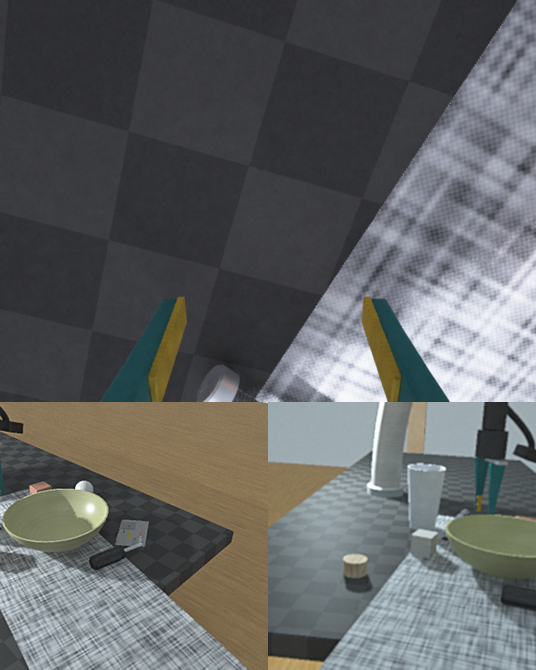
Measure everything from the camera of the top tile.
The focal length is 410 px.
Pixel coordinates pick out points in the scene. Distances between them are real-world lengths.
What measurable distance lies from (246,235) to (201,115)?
4.0 cm

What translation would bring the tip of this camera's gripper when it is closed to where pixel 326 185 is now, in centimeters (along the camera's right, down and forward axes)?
(1.6, -3.9, -0.5)

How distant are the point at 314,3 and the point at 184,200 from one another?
0.068 meters

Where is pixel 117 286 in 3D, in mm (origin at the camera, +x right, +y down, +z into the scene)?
(-51, 29, 139)

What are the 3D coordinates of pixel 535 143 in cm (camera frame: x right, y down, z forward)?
(8.0, -1.7, 12.2)

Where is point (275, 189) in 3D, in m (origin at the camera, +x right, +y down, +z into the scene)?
(0.002, -0.004, 0.127)

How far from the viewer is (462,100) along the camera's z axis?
0.387 ft

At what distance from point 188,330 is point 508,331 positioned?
113 mm

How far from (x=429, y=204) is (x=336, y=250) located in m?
0.032

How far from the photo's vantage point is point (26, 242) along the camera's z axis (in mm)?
133

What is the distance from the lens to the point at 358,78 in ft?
0.382

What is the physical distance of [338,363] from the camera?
0.150 m

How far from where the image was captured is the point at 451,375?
15.2cm

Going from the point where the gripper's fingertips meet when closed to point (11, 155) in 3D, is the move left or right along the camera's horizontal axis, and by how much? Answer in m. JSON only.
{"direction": "left", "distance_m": 0.079}

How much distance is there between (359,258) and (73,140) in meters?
0.096

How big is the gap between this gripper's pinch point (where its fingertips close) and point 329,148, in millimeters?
54

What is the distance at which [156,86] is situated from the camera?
0.117 meters

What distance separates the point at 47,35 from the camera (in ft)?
0.368

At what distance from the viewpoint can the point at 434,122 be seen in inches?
4.75

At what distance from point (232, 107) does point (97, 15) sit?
0.043 m

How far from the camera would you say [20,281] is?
13.8 centimetres
